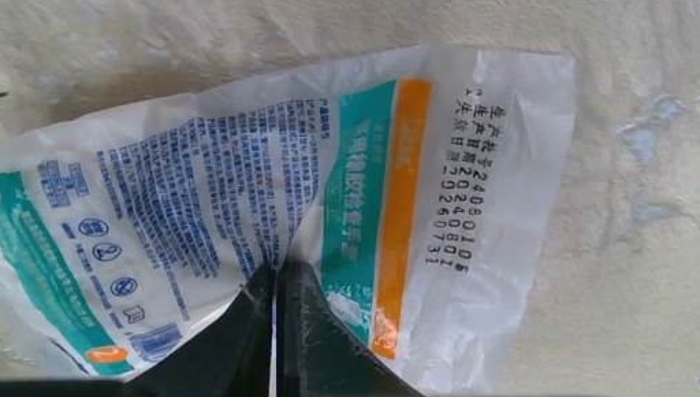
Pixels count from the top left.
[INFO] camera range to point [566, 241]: 14.9 cm.
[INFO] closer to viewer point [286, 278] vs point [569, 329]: Point [286, 278].
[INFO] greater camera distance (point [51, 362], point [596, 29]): Point [51, 362].
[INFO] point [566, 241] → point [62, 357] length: 13.4 cm.
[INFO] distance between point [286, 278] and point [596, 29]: 8.2 cm.
